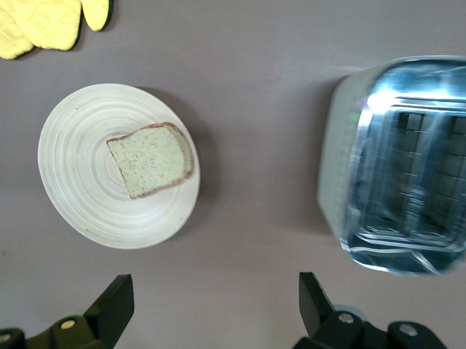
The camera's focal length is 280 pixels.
Input: Tell me which is wider in reality: the bread or the plate at 81,177.
Output: the plate
Input: depth check: moving the toaster to the bread, does it go closer to the camera or farther from it?
Output: farther
Input: Which direction, right or left, gets the bread over to the plate at 81,177?
Output: left
Input: To be at the plate at 81,177, must the toaster go farther from the camera or closer to it?
Output: farther
Input: Imagine someone sliding the toaster over to the plate at 81,177. Right or left, in the image?
Output: left
